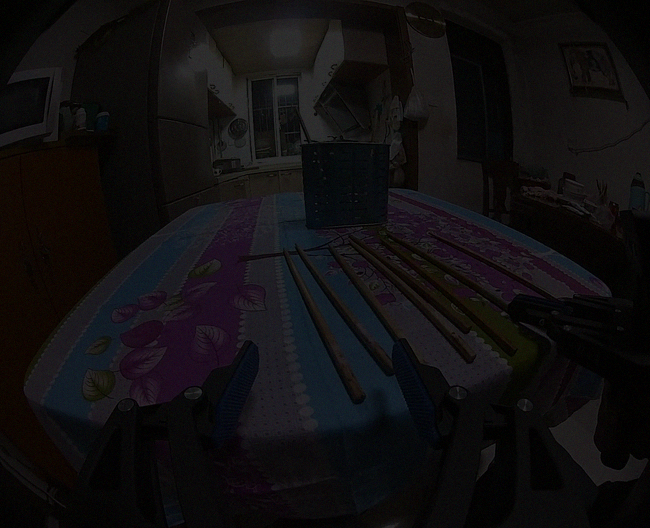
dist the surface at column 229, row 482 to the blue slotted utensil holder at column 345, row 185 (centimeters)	40
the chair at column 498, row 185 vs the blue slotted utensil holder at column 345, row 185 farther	chair
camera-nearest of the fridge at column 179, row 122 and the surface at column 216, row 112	fridge at column 179, row 122
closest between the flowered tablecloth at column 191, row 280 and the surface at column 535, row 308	surface at column 535, row 308
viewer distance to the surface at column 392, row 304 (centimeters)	21
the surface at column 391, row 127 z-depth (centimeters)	157
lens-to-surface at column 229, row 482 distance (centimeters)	11
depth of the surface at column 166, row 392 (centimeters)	13
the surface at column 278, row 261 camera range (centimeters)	30
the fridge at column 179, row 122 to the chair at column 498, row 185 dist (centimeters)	225
